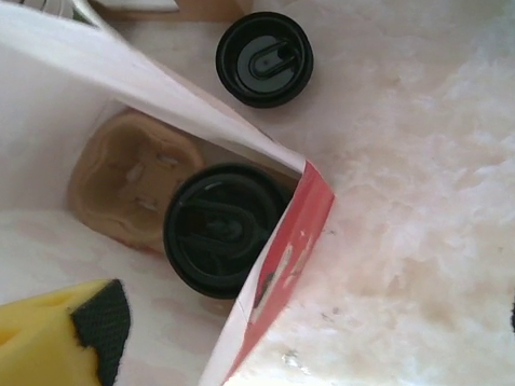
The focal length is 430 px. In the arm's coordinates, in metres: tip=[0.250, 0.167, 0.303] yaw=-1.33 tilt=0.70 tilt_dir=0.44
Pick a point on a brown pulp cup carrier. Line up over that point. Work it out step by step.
Brown pulp cup carrier: pixel (125, 174)
Spot straight below the gripper: (375, 255)
Gap right in the picture ≈ -0.229 m
Gap up in the picture ≈ 0.074 m
Picture right, in the arm's axes = (cos(yaw), sin(yaw)) = (cos(-1.33), sin(-1.33)) = (0.238, -0.971)
Picture up, in the arm's axes = (-sin(yaw), cos(yaw)) = (0.971, 0.238)
Move = gap right × picture right + gap up × picture up = -0.229 × (0.238, -0.971) + 0.074 × (0.971, 0.238) = (0.017, 0.240) m
Target = tip + move = (0.250, 0.167) + (0.017, 0.240) = (0.267, 0.407) m
Distance to move = √(0.017² + 0.240²) = 0.241 m
Lined up before the move (within 0.02 m)? 0.241 ≥ 0.02, so no
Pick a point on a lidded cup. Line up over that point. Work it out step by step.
Lidded cup: pixel (217, 228)
Spot straight below the gripper: (375, 255)
Gap right in the picture ≈ -0.095 m
Gap up in the picture ≈ 0.021 m
Picture right, in the arm's axes = (cos(yaw), sin(yaw)) = (cos(-1.33), sin(-1.33)) = (0.238, -0.971)
Picture up, in the arm's axes = (-sin(yaw), cos(yaw)) = (0.971, 0.238)
Move = gap right × picture right + gap up × picture up = -0.095 × (0.238, -0.971) + 0.021 × (0.971, 0.238) = (-0.002, 0.097) m
Target = tip + move = (0.250, 0.167) + (-0.002, 0.097) = (0.248, 0.264) m
Distance to move = √((-0.002)² + 0.097²) = 0.097 m
Lined up before the move (within 0.02 m)? 0.097 ≥ 0.02, so no
